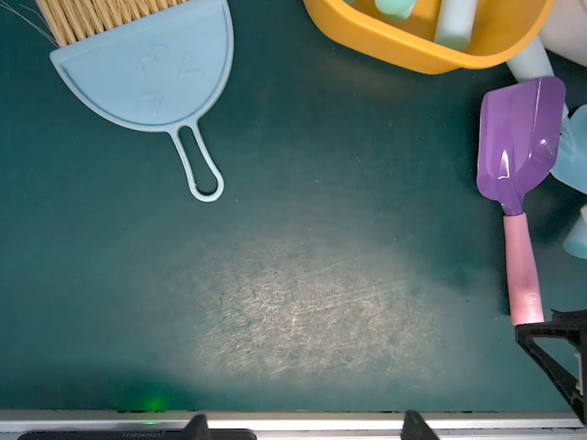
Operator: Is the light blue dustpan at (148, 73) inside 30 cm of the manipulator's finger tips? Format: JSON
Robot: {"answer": true}
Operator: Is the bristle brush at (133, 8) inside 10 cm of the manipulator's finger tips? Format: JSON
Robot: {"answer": false}
